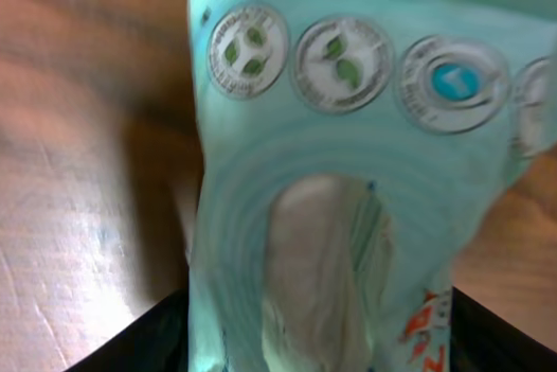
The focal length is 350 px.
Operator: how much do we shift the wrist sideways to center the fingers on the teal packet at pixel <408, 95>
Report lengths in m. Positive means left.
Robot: -0.024
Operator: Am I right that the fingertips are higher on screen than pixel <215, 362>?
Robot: yes
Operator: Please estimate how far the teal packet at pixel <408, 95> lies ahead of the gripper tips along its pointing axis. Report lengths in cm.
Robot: 0.6
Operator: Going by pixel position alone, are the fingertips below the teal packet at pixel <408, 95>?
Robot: yes
